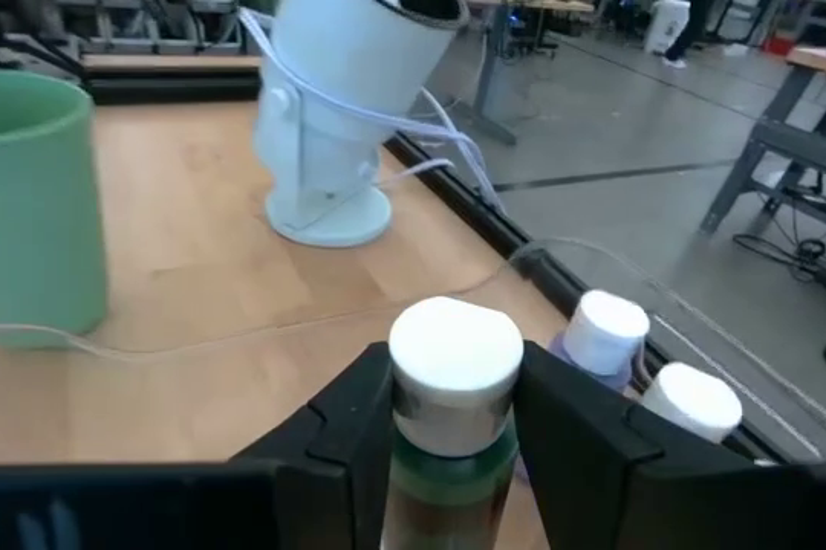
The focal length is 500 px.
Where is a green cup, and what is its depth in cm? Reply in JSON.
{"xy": [3, 182], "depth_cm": 20.1}
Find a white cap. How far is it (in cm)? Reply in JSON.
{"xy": [690, 397], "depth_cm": 16.8}
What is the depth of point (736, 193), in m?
2.151
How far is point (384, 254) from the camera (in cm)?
38.7
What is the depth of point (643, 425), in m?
0.068
